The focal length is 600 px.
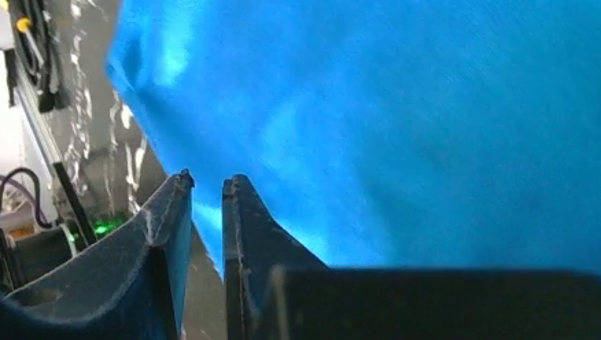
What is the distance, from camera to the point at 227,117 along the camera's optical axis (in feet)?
0.81

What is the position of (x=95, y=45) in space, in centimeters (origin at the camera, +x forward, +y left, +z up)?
(39.3, 14.2, 8.6)

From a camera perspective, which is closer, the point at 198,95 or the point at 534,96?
the point at 534,96

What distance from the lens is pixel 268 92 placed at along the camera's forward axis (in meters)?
0.21

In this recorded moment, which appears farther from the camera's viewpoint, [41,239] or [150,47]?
[41,239]

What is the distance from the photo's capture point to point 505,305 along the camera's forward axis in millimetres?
35

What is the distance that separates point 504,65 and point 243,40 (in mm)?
112

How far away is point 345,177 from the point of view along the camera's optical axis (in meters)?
0.19

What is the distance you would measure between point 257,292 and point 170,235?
0.136ft

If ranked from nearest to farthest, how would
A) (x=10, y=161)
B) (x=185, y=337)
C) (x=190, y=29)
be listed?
(x=190, y=29)
(x=185, y=337)
(x=10, y=161)

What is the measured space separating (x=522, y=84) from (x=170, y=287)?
8.3 centimetres

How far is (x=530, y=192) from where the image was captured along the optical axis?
13.6 centimetres

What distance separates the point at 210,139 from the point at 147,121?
59 mm

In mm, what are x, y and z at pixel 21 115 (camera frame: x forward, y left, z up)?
(756, 374, 71)

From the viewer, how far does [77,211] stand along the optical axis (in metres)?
0.56

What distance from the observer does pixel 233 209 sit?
11.5cm

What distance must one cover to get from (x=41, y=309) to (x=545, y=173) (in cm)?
10.5

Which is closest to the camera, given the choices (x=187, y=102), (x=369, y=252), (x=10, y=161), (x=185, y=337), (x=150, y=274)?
(x=150, y=274)

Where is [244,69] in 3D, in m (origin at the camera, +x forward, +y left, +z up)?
(0.224, 0.022, 0.039)

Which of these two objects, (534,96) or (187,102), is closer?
(534,96)

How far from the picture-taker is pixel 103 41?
375 millimetres

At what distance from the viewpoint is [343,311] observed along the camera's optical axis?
0.03 m
